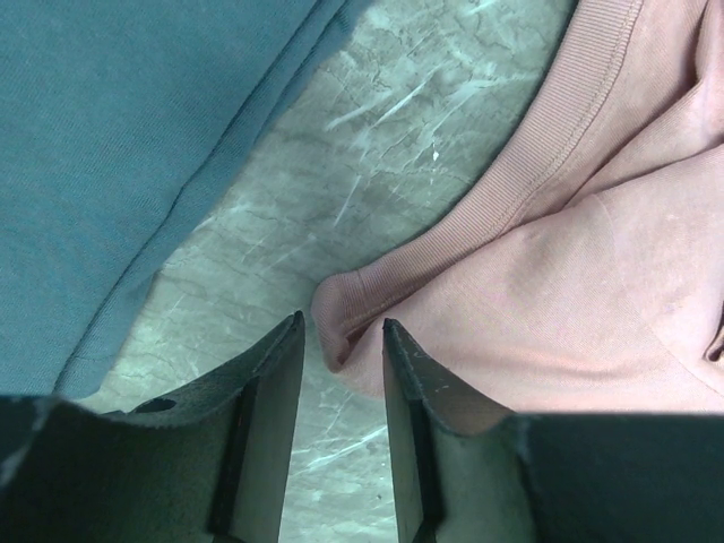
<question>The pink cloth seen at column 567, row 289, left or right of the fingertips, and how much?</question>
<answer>right by 8.4 cm</answer>
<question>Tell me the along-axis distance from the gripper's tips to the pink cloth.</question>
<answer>2.1 cm</answer>
